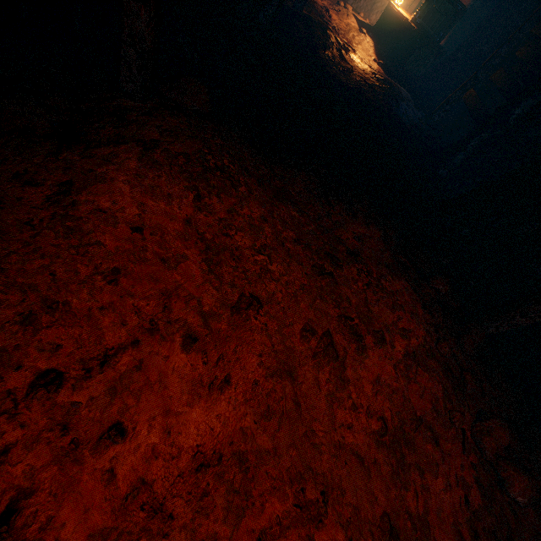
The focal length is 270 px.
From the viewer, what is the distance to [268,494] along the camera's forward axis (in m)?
1.46

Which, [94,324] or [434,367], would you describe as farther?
[434,367]

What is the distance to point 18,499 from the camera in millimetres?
1027

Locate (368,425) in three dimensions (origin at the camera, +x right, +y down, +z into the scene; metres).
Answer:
(0.71, 1.13, 1.96)

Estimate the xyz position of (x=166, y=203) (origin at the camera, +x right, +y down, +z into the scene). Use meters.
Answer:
(-0.74, -0.48, 1.92)

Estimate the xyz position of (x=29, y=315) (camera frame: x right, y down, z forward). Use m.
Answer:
(-1.18, 0.22, 1.33)

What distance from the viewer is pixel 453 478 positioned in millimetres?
2092

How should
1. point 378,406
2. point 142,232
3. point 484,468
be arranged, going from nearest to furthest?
1. point 142,232
2. point 378,406
3. point 484,468

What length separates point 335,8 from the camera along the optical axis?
8.45 meters

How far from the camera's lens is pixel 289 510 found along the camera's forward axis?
4.82ft

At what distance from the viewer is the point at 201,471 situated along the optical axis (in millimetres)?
1397

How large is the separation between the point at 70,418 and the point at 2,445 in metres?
0.22

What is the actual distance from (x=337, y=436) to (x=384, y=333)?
922mm

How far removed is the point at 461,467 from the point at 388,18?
36.9ft

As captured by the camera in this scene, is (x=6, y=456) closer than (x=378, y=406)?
Yes

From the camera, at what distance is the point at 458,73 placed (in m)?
8.13

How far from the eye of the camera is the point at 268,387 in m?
1.77

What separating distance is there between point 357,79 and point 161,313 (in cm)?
648

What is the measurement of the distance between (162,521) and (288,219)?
2193 millimetres

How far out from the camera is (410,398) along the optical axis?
2197 mm

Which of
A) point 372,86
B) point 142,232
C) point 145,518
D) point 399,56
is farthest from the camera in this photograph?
point 399,56

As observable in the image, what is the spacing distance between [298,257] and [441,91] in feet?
31.6
